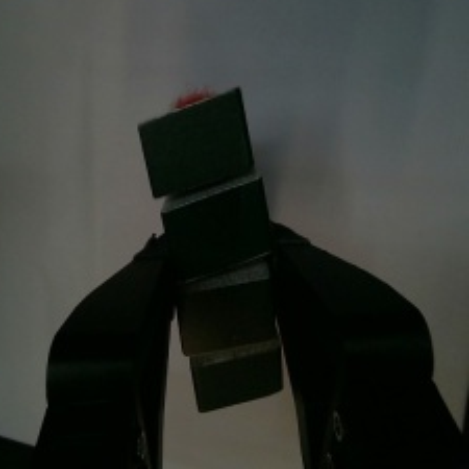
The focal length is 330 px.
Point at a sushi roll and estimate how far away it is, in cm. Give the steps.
Pixel: (203, 155)
Edges: (145, 154), (246, 129)
Span in pixels = sqrt((246 - 145)^2 + (154 - 129)^2) = 104 px
Real span: about 3.1 cm
Distance from the camera = focal length * real span / span in pixels = 330 * 3.1 / 104 = 9.8 cm
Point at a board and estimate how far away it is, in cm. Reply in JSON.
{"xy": [59, 61], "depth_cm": 19.4}
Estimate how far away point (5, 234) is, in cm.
21.9
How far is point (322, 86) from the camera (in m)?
0.160
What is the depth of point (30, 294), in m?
0.220
